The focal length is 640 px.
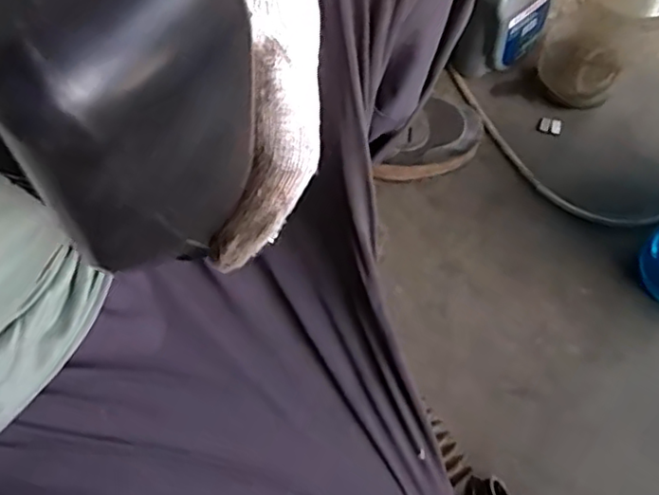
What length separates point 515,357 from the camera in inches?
27.42

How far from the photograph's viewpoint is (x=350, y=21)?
11.68 inches

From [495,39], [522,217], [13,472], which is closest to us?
[13,472]

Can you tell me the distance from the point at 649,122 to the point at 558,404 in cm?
36.9

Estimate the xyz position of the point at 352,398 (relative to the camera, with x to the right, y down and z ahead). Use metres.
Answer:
(0.018, 0.112, 0.476)

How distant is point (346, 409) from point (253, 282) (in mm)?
116

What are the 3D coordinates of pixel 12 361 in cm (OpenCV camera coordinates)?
(-18.3, 6.6, 38.2)

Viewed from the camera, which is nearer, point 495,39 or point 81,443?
point 81,443

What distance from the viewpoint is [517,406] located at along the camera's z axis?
0.693 meters

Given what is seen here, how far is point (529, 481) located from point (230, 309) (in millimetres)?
415

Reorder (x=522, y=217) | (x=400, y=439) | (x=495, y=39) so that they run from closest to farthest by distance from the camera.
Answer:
(x=400, y=439), (x=495, y=39), (x=522, y=217)

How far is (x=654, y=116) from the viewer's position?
0.775 m

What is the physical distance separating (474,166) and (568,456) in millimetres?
350

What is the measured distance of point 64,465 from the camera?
404 millimetres

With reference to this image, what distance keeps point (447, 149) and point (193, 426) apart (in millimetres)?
449

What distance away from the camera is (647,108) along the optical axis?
0.780 metres

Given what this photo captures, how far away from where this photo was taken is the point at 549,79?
29.70 inches

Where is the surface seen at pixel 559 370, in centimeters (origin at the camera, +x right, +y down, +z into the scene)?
(26.0, 13.8, 70.7)

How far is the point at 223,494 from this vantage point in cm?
42.6

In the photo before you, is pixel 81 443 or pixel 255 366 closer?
pixel 81 443

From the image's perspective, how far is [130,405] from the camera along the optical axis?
420 mm

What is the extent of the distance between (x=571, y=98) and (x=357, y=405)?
18.76 inches

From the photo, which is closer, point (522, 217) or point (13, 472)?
point (13, 472)
